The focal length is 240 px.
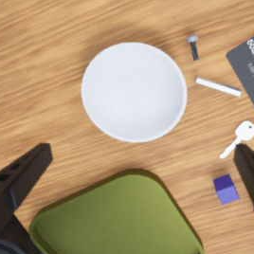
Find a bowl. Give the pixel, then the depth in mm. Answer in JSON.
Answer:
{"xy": [134, 92], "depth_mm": 242}

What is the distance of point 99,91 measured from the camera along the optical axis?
24.0cm

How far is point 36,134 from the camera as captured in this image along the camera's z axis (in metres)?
0.286

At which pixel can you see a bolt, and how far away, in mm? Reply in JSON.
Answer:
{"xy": [193, 47], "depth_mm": 208}

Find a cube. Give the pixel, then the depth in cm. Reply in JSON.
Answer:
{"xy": [226, 190], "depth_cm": 25.9}

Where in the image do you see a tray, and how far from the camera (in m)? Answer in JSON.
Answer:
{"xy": [118, 231], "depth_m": 0.331}

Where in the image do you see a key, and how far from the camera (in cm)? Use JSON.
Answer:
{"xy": [241, 135], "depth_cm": 24.6}

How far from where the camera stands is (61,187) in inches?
12.41

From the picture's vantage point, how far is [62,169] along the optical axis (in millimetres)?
303

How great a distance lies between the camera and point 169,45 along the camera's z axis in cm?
22.0

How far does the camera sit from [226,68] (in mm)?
220
